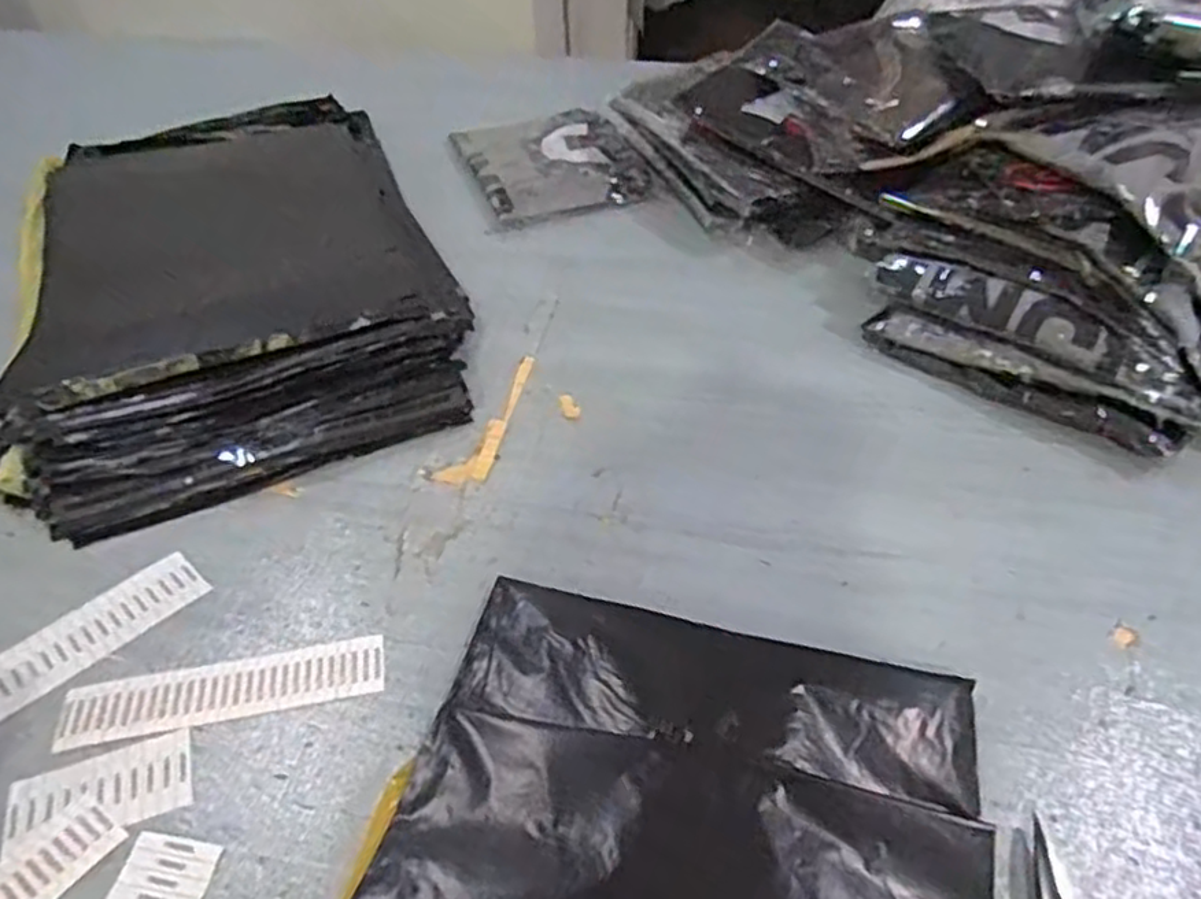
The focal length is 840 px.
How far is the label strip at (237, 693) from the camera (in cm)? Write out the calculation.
Edge pixels: (57, 722), (384, 662)
Real size ≈ 18.6 cm
Size in pixels = √((384 − 57)² + (722 − 662)²) = 332 px
Depth = focal length × real size ÷ size in pixels = 840 × 18.6 ÷ 332 = 47.1 cm
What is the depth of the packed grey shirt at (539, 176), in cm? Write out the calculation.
Edge pixels: (474, 181), (636, 150)
Real size ≈ 18.2 cm
Size in pixels = √((636 − 474)² + (181 − 150)²) = 165 px
Depth = focal length × real size ÷ size in pixels = 840 × 18.2 ÷ 165 = 92.7 cm
